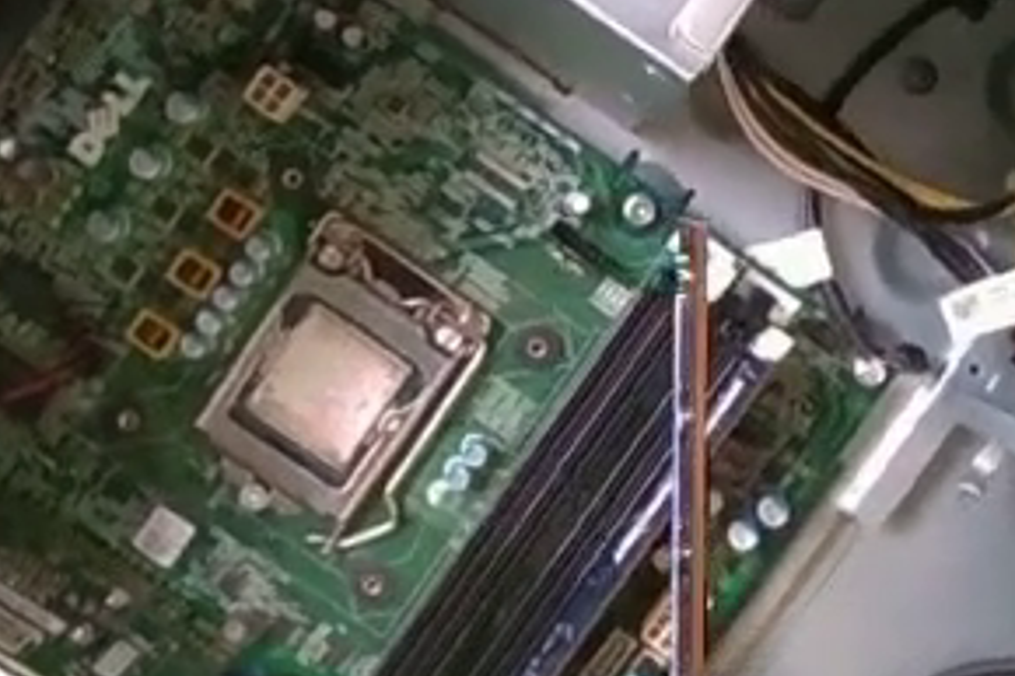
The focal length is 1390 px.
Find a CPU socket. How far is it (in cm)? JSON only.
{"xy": [362, 352], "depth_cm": 34.9}
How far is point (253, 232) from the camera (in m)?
0.350
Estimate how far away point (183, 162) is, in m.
0.349
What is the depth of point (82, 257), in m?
0.351
